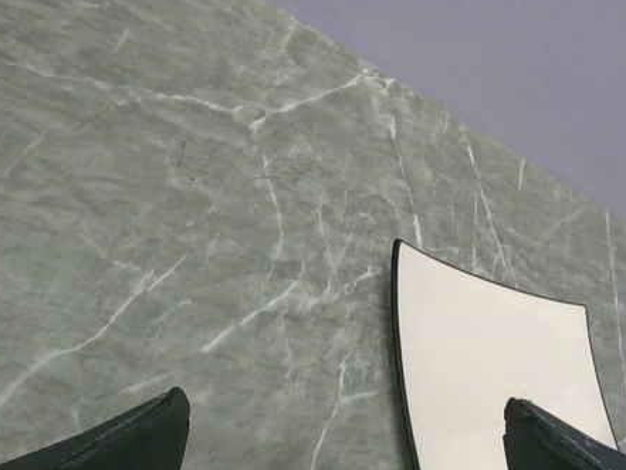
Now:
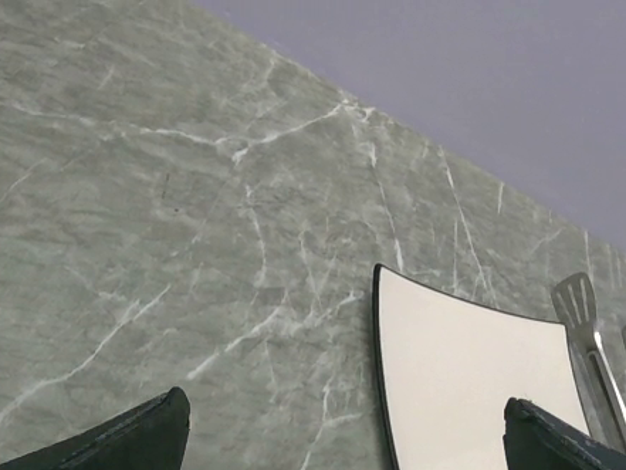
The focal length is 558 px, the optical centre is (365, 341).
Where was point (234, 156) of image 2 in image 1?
[252, 125]
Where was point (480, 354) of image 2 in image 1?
[499, 334]
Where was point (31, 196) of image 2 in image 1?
[45, 161]
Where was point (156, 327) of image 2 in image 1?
[171, 298]
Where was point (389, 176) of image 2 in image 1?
[409, 150]
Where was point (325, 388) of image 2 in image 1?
[342, 365]
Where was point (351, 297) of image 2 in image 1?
[368, 273]
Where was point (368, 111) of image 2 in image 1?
[388, 82]
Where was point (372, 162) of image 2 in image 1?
[392, 135]
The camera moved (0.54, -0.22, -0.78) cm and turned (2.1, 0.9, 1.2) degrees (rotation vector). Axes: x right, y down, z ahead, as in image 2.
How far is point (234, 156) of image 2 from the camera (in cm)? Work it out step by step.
Same point in image 1: (252, 125)
Lens distortion: small
Without the rotation = (252, 125) rotated by (-2.1, -0.9, -1.2) degrees = (240, 150)
Disparity in x = 240 - 234 = 6 px, too small to triangulate
Depth ≈ 39.4 cm
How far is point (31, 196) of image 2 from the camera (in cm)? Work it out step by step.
Same point in image 1: (45, 161)
Lens distortion: small
Without the rotation = (45, 161) rotated by (-2.1, -0.9, -1.2) degrees = (33, 189)
Disparity in y = 189 - 196 = -7 px, too small to triangulate
Depth ≈ 29.0 cm
